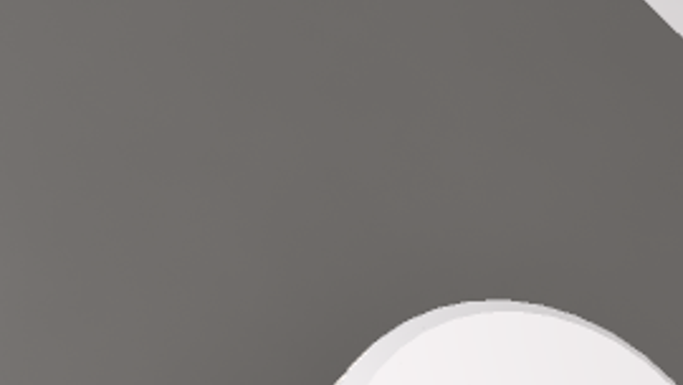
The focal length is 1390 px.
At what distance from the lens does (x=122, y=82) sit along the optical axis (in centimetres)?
30.5

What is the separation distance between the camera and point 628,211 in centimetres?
33.1

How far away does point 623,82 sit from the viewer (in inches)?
13.72

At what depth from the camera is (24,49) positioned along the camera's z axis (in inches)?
11.85

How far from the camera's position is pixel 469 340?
10.27 inches

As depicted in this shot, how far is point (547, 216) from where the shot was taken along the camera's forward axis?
323 millimetres

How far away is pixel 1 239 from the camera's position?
0.279 metres

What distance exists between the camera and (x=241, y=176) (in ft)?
0.995
